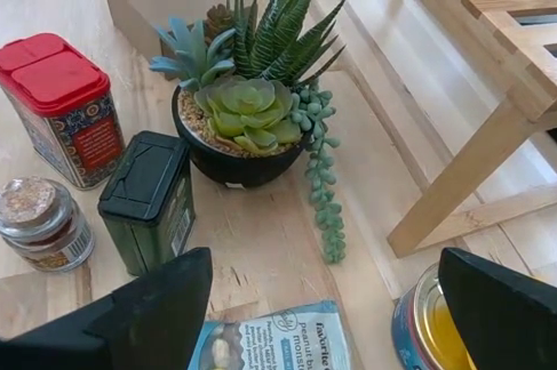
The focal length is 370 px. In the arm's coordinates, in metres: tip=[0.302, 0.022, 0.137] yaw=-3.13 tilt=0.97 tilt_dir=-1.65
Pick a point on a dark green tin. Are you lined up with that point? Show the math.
Dark green tin: at (144, 201)
Spot straight below the gripper: (281, 361)
Error right in the picture ≈ -0.078 m
Error up in the picture ≈ 0.061 m
Picture right, in the arm's axes = (cos(yaw), sin(yaw)) = (cos(-3.13), sin(-3.13)) = (-1.000, -0.012)
Picture up, in the arm's axes = (-sin(yaw), cos(yaw)) = (0.012, -1.000)
Move = error right × picture right + error up × picture up = -0.078 × (-1.000, -0.012) + 0.061 × (0.012, -1.000) = (0.079, -0.060) m
Goal = tip + move = (0.302, 0.022) + (0.079, -0.060) = (0.381, -0.038) m
Distance to move = √(0.079² + (-0.060)²) = 0.099 m
Lined up (within 0.02 m)? 0.099 ≥ 0.02, so no
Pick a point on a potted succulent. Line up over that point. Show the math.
Potted succulent: at (252, 109)
Spot straight below the gripper: (281, 361)
Error right in the picture ≈ -0.029 m
Error up in the picture ≈ 0.142 m
Picture right, in the arm's axes = (cos(yaw), sin(yaw)) = (cos(-3.13), sin(-3.13)) = (-1.000, -0.012)
Picture up, in the arm's axes = (-sin(yaw), cos(yaw)) = (0.012, -1.000)
Move = error right × picture right + error up × picture up = -0.029 × (-1.000, -0.012) + 0.142 × (0.012, -1.000) = (0.031, -0.142) m
Goal = tip + move = (0.302, 0.022) + (0.031, -0.142) = (0.333, -0.120) m
Distance to move = √(0.031² + (-0.142)²) = 0.145 m
Lined up already (within 0.02 m)? 0.145 ≥ 0.02, so no
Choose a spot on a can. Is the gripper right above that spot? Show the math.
Can: at (56, 86)
Spot straight below the gripper: (281, 361)
Error right in the picture ≈ -0.144 m
Error up in the picture ≈ 0.133 m
Picture right, in the arm's axes = (cos(yaw), sin(yaw)) = (cos(-3.13), sin(-3.13)) = (-1.000, -0.012)
Picture up, in the arm's axes = (-sin(yaw), cos(yaw)) = (0.012, -1.000)
Move = error right × picture right + error up × picture up = -0.144 × (-1.000, -0.012) + 0.133 × (0.012, -1.000) = (0.146, -0.131) m
Goal = tip + move = (0.302, 0.022) + (0.146, -0.131) = (0.448, -0.109) m
Distance to move = √(0.146² + (-0.131)²) = 0.196 m
Lined up (within 0.02 m)? 0.196 ≥ 0.02, so no
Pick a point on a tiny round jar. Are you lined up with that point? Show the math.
Tiny round jar: at (38, 218)
Spot straight below the gripper: (281, 361)
Error right in the picture ≈ -0.138 m
Error up in the picture ≈ 0.060 m
Picture right, in the arm's axes = (cos(yaw), sin(yaw)) = (cos(-3.13), sin(-3.13)) = (-1.000, -0.012)
Picture up, in the arm's axes = (-sin(yaw), cos(yaw)) = (0.012, -1.000)
Move = error right × picture right + error up × picture up = -0.138 × (-1.000, -0.012) + 0.060 × (0.012, -1.000) = (0.139, -0.058) m
Goal = tip + move = (0.302, 0.022) + (0.139, -0.058) = (0.441, -0.036) m
Distance to move = √(0.139² + (-0.058)²) = 0.151 m
Lined up (within 0.02 m)? 0.151 ≥ 0.02, so no
